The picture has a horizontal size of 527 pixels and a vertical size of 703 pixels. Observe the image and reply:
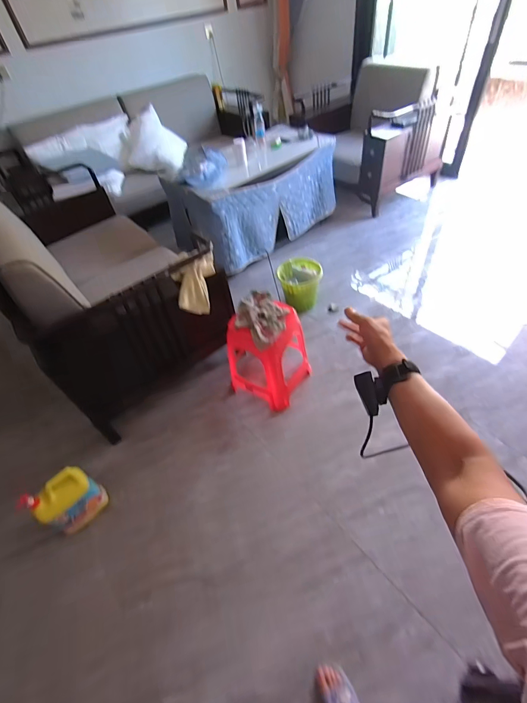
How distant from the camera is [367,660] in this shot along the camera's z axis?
1116 mm

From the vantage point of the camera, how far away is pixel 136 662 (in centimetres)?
120.6

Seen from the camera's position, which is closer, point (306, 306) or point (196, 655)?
point (196, 655)

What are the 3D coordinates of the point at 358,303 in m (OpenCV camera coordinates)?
(0.658, -0.338, 2.291)

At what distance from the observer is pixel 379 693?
106.3 centimetres

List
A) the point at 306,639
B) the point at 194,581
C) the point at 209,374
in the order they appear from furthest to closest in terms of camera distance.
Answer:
the point at 209,374, the point at 194,581, the point at 306,639

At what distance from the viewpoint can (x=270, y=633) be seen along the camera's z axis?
119.1 cm

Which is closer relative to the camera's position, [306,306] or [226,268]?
[306,306]

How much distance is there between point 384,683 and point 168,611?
0.791 meters

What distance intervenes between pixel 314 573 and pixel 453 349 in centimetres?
148.7

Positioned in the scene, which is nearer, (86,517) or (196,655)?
(196,655)

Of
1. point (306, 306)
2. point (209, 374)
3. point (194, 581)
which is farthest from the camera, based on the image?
point (306, 306)

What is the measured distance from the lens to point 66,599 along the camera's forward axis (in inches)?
51.38

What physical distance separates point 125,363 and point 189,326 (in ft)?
1.217

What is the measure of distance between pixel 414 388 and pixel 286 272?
1.790 m

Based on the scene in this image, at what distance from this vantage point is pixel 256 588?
4.195ft

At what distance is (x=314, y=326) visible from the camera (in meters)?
2.224

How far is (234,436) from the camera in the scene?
169.4 cm

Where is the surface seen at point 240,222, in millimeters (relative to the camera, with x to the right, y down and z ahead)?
(-165, -909, 2341)

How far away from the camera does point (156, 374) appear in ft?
5.519

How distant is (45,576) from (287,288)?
1826mm

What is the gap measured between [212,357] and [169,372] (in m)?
0.281

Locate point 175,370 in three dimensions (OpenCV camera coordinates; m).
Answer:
(-0.450, 0.094, 1.701)
